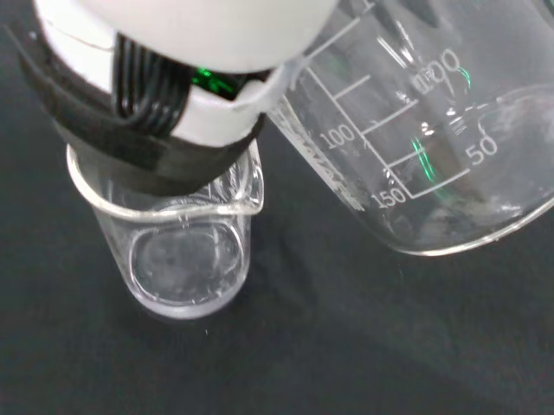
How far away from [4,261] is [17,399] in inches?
2.82

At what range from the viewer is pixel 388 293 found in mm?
275

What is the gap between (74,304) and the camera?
261 mm

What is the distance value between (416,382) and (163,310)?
0.126 metres

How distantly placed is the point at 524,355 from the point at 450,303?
0.041 meters

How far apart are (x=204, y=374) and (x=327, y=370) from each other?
57 mm

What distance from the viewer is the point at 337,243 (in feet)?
0.951

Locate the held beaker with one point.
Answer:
[434,148]

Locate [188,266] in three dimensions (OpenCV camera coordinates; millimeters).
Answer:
(-47, 30, 274)

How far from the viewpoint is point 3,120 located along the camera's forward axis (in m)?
0.321

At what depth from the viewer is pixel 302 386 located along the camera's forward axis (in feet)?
0.806

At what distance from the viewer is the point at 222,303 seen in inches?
10.42

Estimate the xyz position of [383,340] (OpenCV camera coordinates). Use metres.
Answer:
(0.051, 0.065, 0.261)

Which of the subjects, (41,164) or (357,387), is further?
(41,164)

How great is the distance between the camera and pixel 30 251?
0.275 m

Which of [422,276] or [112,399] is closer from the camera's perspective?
[112,399]

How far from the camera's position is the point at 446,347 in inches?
10.28
